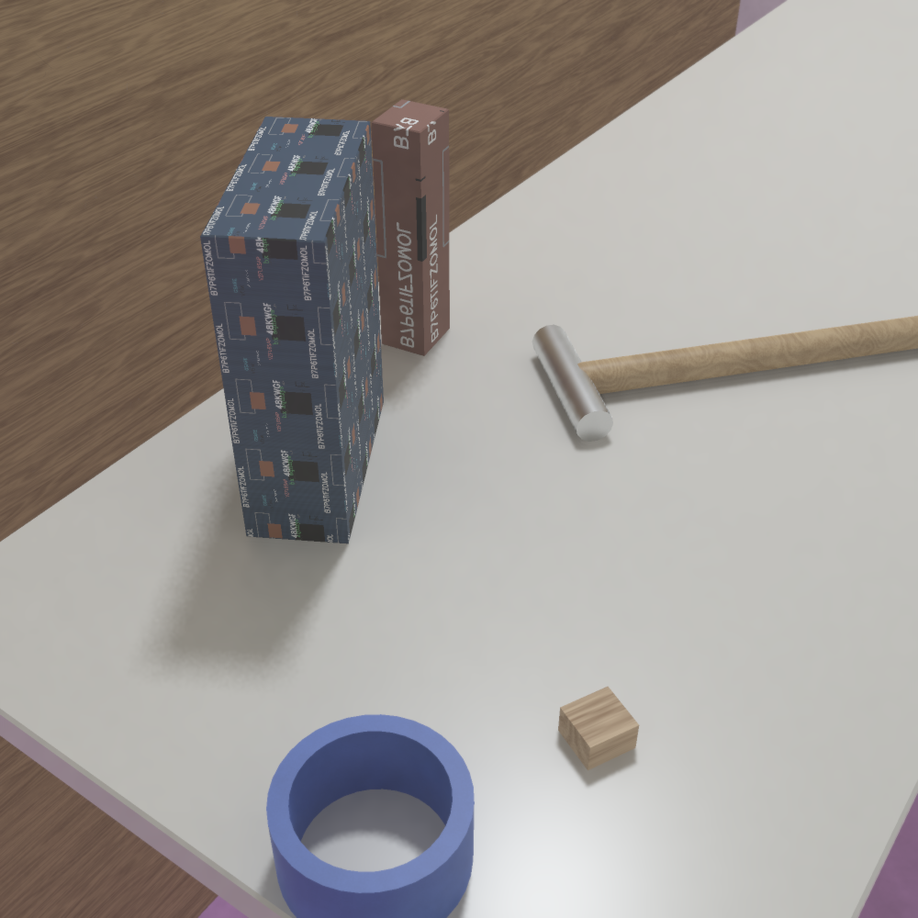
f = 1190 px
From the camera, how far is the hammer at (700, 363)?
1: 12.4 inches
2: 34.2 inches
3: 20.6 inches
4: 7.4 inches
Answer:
2
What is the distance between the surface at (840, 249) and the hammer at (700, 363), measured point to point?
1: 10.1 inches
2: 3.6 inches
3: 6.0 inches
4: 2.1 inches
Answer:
1
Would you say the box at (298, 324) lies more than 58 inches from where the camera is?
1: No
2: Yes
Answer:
1
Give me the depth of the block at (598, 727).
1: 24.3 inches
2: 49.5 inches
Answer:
1
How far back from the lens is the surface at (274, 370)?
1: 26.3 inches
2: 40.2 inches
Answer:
1
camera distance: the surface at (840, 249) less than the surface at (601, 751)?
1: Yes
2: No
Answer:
2
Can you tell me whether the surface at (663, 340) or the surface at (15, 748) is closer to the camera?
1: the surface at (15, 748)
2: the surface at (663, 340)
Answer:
2
